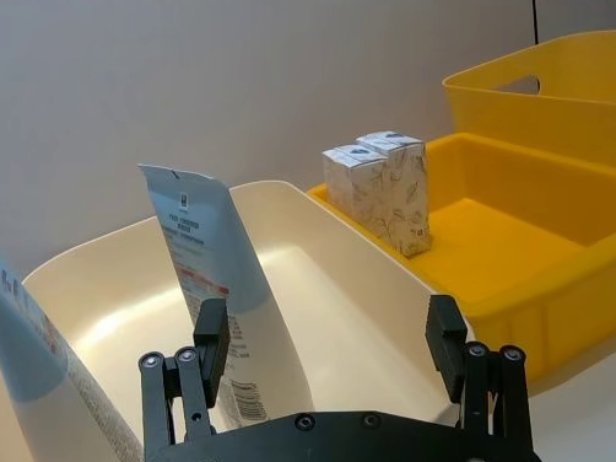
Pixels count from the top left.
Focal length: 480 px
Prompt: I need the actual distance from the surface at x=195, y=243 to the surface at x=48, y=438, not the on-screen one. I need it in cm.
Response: Looks like 10.2 centimeters.

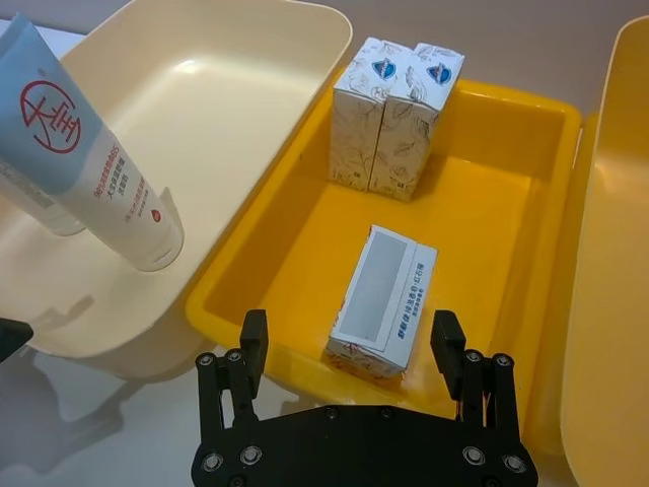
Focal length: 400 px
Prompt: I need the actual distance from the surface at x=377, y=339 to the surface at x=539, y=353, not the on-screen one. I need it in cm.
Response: Looks like 8.1 centimeters.

